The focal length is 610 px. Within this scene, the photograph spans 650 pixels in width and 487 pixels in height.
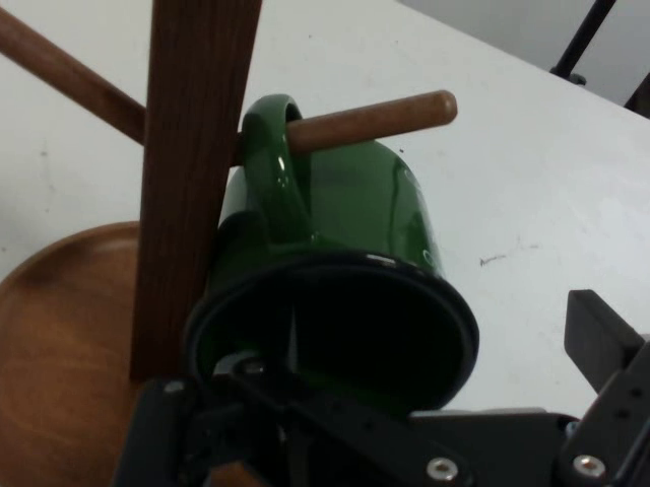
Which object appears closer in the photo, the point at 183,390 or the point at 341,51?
the point at 183,390

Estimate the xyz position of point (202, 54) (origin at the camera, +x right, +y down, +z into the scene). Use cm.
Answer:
(-2.7, -4.2, 13.8)

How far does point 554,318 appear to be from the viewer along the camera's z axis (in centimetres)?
36.9

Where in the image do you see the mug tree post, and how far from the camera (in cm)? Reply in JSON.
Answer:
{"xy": [193, 152], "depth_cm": 15.9}

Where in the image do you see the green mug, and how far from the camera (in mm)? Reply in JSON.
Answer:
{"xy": [354, 222], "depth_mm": 172}

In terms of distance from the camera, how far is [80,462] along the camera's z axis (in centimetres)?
22.3

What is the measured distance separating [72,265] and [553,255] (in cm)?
29.4

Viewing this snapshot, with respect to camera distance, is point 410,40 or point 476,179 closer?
point 476,179

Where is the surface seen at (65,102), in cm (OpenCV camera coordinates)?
(-15.4, -8.3, 36.8)

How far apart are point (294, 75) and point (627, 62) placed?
67.7 centimetres

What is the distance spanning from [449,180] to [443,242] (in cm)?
6.3

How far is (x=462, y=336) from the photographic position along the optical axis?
18.4 centimetres

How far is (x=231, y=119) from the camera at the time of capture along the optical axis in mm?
152

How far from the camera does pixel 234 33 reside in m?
0.14

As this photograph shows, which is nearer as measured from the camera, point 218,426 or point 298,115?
point 218,426

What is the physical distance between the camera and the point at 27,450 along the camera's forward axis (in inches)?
8.68

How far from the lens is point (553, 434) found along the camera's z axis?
0.11 meters

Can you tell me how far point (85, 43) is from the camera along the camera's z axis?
1.341 feet

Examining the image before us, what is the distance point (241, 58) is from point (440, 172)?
305 mm
